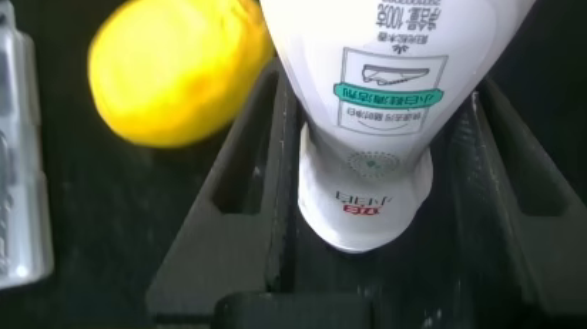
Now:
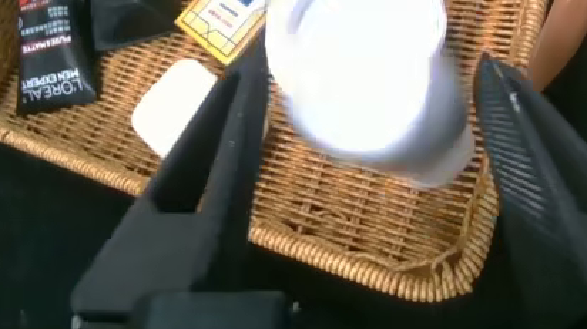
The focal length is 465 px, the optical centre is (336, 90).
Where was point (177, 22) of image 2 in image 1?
out of view
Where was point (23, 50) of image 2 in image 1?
out of view
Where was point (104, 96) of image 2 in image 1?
out of view
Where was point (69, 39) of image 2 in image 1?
out of view
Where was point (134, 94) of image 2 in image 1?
out of view
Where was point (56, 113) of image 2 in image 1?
out of view
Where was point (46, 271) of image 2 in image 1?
out of view
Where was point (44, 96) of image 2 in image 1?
out of view
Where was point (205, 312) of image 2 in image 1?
on the gripper
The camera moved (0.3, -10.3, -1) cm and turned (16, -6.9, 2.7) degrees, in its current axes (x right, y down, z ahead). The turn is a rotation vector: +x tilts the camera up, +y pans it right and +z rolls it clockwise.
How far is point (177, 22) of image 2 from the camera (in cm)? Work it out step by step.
In image 1: out of view, so can't triangulate
Depth ~ 32.4 cm
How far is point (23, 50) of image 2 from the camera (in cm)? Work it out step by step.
In image 1: out of view, so can't triangulate
Depth ~ 35.0 cm
